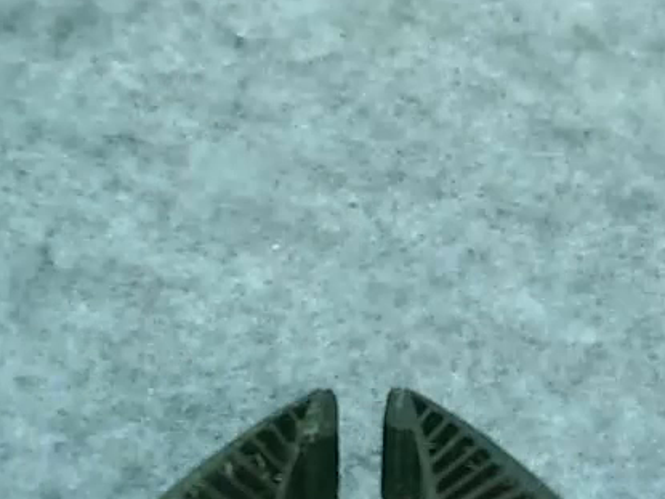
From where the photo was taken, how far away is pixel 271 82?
0.540 ft

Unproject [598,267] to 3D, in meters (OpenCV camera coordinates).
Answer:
(0.057, 0.004, 0.150)

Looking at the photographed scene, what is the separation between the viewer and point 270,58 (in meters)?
0.166

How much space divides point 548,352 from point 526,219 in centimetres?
2.9

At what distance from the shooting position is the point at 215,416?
149 mm

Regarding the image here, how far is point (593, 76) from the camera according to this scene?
159 mm

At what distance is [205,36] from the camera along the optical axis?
0.551 ft

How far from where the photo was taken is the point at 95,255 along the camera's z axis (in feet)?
0.522

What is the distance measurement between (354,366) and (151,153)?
0.064 metres

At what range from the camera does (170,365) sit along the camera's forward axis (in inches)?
5.97

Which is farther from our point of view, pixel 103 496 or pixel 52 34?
pixel 52 34

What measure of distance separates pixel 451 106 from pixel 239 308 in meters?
0.064

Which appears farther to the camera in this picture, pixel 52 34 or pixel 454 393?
pixel 52 34

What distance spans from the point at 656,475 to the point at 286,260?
0.088 m

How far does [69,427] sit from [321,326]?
0.178ft

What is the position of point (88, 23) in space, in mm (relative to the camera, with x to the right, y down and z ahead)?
(-54, -51, 171)

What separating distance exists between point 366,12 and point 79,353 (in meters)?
0.097

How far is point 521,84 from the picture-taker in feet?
0.525

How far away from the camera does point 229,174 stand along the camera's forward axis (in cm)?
16.1

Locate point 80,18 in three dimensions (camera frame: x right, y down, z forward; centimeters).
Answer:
(-5.6, -5.2, 17.1)

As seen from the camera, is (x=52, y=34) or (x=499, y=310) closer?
(x=499, y=310)
